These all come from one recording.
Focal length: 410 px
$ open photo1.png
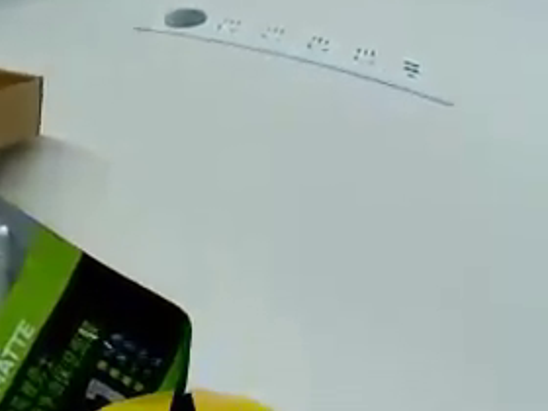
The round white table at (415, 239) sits 22.6 cm from the camera.
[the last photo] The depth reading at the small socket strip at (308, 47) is 33.9 cm.
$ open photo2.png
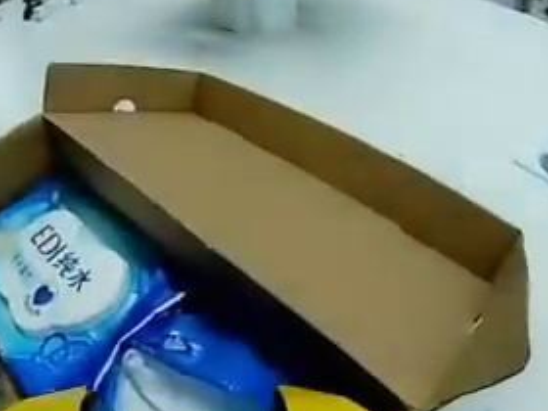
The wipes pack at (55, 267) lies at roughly 21.9 cm from the camera.
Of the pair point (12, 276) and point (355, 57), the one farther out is point (355, 57).
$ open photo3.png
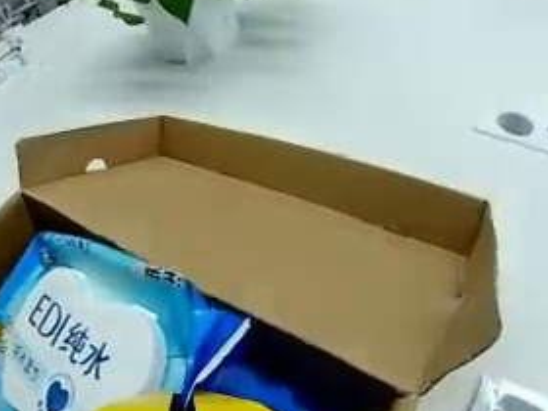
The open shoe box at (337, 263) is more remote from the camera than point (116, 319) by 8.3 cm.
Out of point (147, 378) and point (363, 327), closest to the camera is point (147, 378).
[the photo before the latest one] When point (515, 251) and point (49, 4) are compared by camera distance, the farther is point (49, 4).
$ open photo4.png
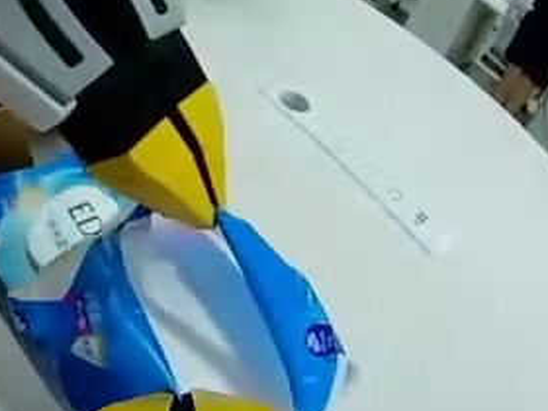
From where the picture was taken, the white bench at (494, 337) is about 38.1 cm away.
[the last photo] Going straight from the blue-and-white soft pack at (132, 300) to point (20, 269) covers 14.9 cm.
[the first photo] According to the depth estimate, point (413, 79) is 32.7 cm from the camera.
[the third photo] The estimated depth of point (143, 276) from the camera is 15.4 cm.
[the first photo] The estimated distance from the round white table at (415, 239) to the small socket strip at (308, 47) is 19.7 cm.
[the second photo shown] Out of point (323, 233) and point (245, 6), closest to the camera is point (323, 233).
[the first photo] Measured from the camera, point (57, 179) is 23.0 cm away.
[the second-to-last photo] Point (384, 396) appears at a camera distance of 14.3 cm.
